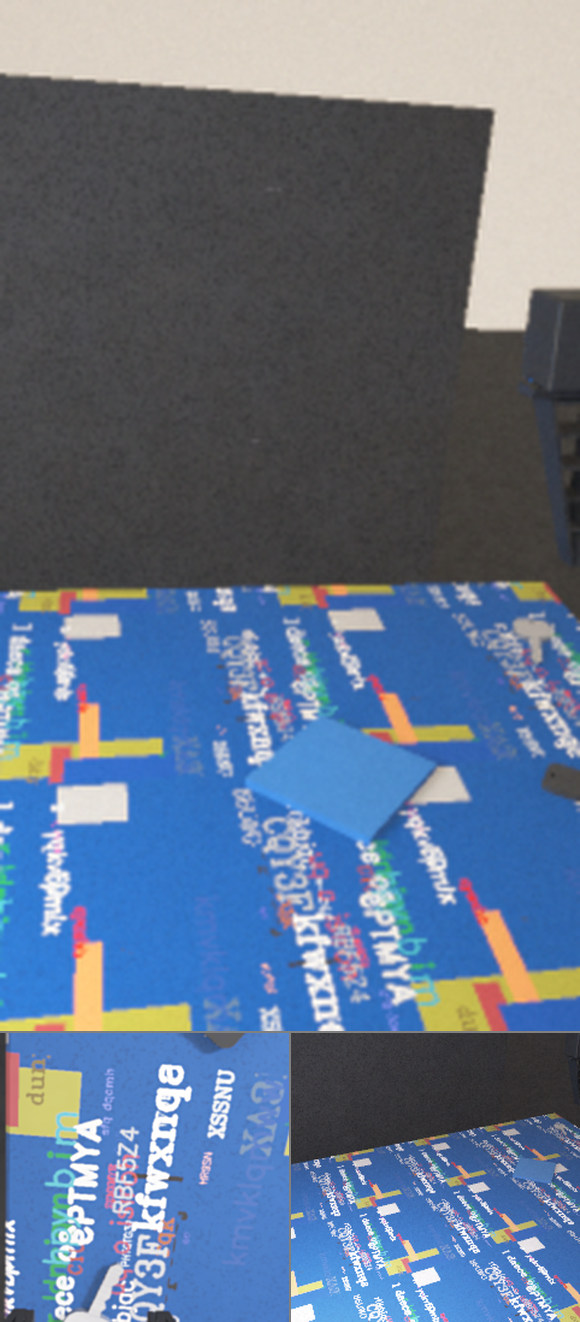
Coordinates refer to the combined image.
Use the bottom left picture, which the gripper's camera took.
Q1. What's the camera depth reading for the key at (90, 1321) in cm?
A1. 25.4 cm.

Q2. How far away does point (268, 1293) sit from the point where this was shot in cm?
A2. 25.9 cm.

Q3. i need the depth for point (53, 1064)
In cm, please.
A3. 21.2 cm.

Q4. Does point (264, 1061) sit beyond the 13 cm mark from the camera? (yes/no)
A4. Yes.

Q5. For this image, determine the depth of point (15, 1228). In cm, please.
A5. 23.7 cm.

